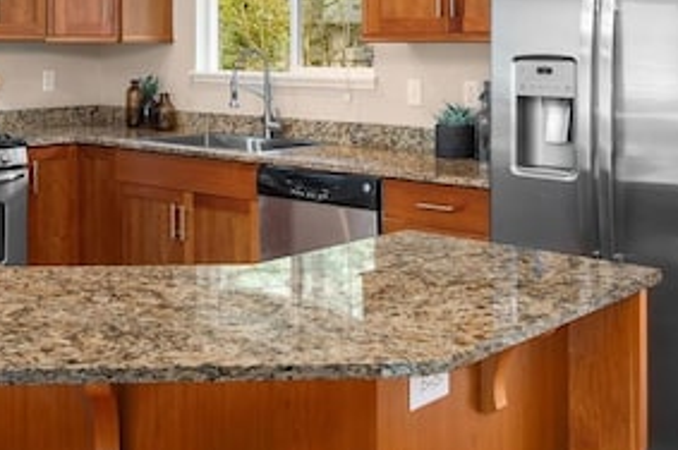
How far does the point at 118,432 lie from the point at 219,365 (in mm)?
390

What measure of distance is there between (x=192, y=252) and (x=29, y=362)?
3.13m

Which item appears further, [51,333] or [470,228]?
[470,228]

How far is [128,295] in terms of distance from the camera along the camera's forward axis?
73.4 inches

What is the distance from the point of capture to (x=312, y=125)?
4902mm

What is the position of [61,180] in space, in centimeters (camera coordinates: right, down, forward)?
(-130, -21, 493)

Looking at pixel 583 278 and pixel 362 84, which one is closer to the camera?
pixel 583 278

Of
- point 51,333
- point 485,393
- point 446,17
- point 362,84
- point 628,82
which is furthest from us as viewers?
point 362,84

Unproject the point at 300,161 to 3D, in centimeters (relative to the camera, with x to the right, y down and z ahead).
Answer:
(-15, -25, 410)

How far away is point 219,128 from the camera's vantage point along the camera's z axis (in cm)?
528

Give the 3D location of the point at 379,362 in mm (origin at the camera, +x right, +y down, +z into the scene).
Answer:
(55, 188, 1513)

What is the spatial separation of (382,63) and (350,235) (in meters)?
1.01

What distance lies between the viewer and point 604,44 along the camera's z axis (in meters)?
3.07

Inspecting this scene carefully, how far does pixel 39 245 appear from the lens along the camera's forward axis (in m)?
4.84

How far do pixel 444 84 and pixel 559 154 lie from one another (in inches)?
48.6

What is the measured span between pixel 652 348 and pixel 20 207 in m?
2.78

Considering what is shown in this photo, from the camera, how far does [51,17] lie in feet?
16.7

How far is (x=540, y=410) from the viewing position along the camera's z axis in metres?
2.18

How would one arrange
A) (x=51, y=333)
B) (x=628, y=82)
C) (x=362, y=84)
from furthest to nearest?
(x=362, y=84), (x=628, y=82), (x=51, y=333)

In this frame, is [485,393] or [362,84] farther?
[362,84]

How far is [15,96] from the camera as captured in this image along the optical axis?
17.8ft

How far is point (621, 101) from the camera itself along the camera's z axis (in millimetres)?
3088

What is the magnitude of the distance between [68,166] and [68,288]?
316 centimetres
